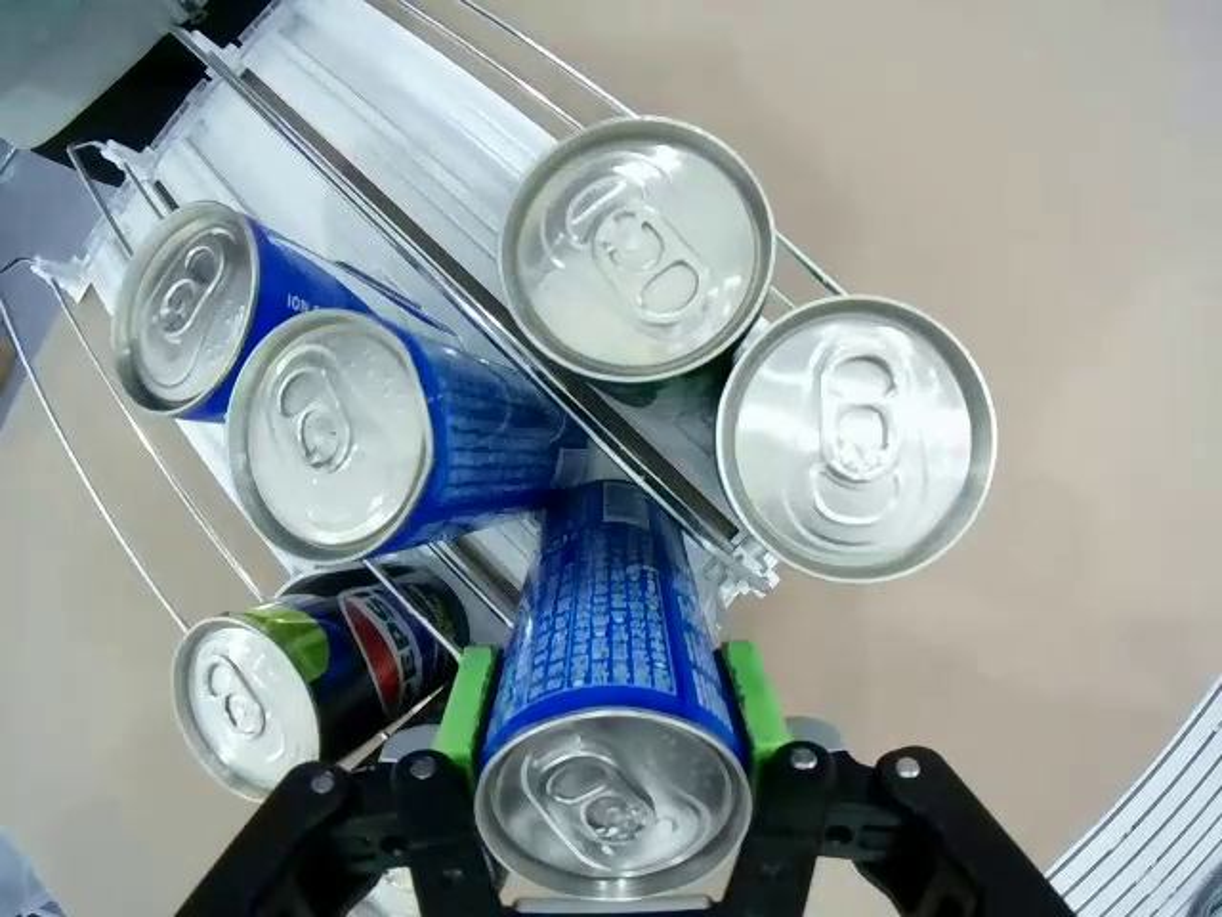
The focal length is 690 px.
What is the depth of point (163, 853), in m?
0.307
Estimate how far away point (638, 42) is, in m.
0.263
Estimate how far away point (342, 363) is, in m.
0.119
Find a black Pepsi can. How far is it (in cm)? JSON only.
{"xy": [260, 688], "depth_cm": 15.4}
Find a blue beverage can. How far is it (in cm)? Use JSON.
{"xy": [611, 648], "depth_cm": 11.8}
